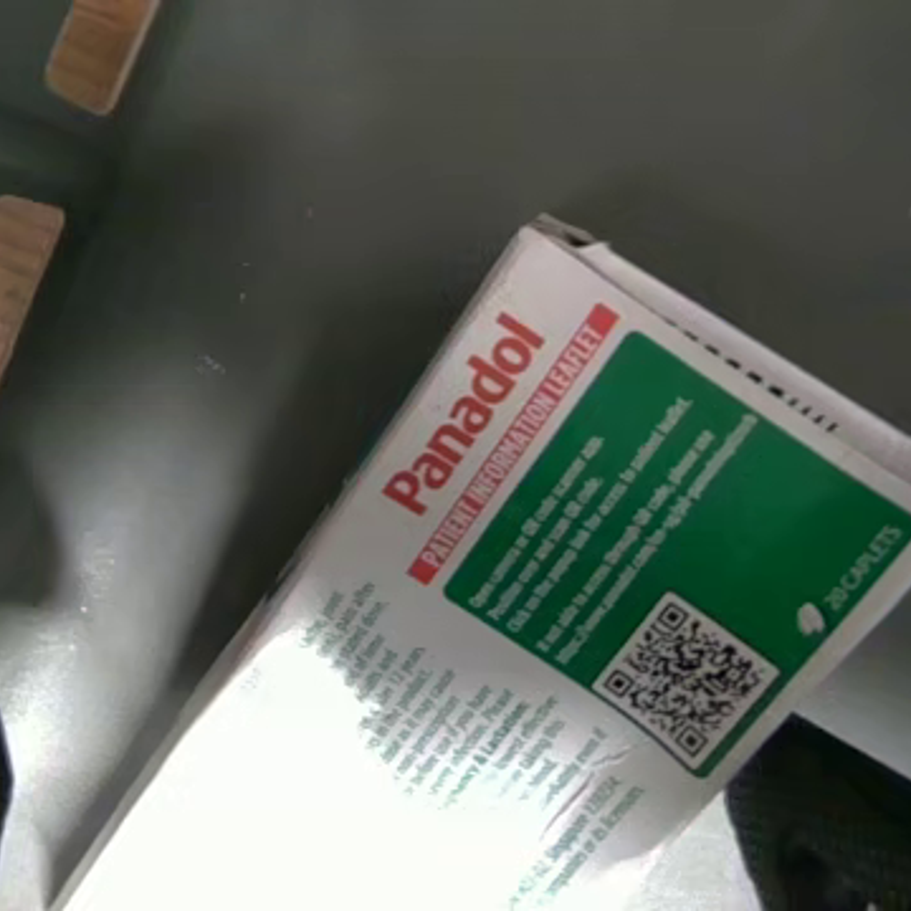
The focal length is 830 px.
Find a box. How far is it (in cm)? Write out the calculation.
Location: (636, 522)
Endpoints: (307, 545), (694, 814)
Span in the image = sqrt((694 - 307)^2 + (814 - 545)^2) = 471 px
Real span: about 5.5 cm
Depth = focal length * real span / span in the image = 830 * 5.5 / 471 = 9.7 cm
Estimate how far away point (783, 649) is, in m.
0.09
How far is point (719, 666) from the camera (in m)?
0.09
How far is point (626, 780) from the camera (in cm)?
9.4
